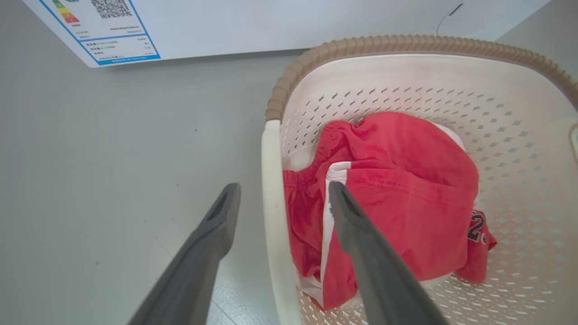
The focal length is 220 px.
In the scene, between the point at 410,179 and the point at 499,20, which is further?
the point at 499,20

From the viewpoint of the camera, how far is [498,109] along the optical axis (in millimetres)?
216

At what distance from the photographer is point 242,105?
0.289m

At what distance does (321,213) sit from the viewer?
21.0cm

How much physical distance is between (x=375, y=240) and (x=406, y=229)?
0.141 m

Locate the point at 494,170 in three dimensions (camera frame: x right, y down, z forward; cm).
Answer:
(23.0, 1.6, 23.6)

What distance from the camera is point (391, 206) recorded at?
0.618 ft

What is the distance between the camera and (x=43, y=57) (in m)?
0.273

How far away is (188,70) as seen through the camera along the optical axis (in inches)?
11.63

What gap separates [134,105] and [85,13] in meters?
0.112

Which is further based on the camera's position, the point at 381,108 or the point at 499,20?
the point at 499,20

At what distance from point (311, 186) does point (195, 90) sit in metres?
0.196

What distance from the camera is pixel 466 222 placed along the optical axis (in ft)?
0.647

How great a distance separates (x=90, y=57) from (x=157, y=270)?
237mm

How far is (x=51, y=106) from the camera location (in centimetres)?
25.9

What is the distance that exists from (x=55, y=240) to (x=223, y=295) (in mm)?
189

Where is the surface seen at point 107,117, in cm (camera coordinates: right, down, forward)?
(-22.0, -4.8, 26.5)

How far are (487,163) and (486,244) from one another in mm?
90

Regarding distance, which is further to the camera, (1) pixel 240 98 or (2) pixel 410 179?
(1) pixel 240 98

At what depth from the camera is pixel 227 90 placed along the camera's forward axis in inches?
11.55

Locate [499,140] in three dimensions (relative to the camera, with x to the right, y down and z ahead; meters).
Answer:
(0.227, -0.017, 0.227)
